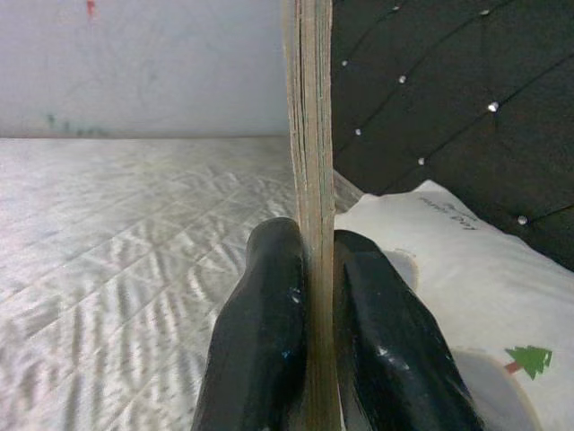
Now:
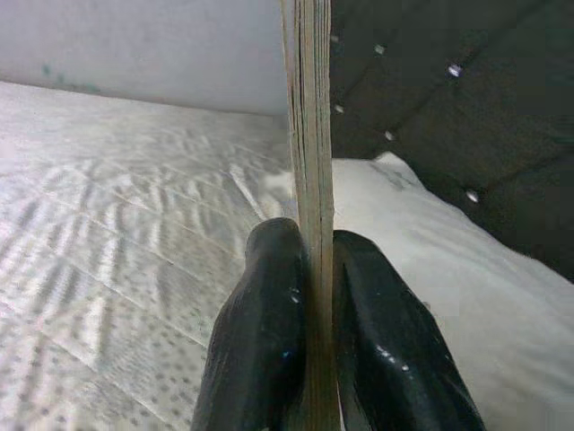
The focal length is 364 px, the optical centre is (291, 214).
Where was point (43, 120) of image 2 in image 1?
[72, 180]
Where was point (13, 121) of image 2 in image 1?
[45, 187]
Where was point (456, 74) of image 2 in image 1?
[494, 109]
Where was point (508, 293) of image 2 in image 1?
out of view
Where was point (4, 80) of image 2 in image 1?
[8, 135]
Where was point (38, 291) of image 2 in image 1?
[178, 386]
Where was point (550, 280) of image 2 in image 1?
out of view
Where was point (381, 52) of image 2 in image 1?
[403, 81]
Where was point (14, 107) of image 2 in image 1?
[36, 168]
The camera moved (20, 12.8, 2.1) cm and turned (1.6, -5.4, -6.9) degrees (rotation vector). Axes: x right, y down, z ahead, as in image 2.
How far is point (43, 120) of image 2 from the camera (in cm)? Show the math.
Match in image 1: (72, 180)
Lens distortion: small
Corrected for the turn = (72, 180) rotated by (-1.6, 5.4, 6.9) degrees = (122, 169)
Shift in x = 122 - 43 = 79 px
Pixels from centre = 122 - 291 = -169 px
Depth = (focal length · move right - pixels from centre · move ahead) / shift = (364 · 20 - (-169) · 2.1) / 79 = (7280 - (-354.9)) / 79 = 7634.9 / 79 = 96.6 cm
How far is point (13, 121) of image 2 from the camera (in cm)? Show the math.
Match in image 1: (45, 187)
Lens distortion: small
Corrected for the turn = (45, 187) rotated by (-1.6, 5.4, 6.9) degrees = (97, 173)
Shift in x = 97 - 13 = 84 px
Pixels from centre = 97 - 291 = -194 px
Depth = (focal length · move right - pixels from centre · move ahead) / shift = (364 · 20 - (-194) · 2.1) / 84 = (7280 - (-407.4)) / 84 = 7687.4 / 84 = 91.5 cm
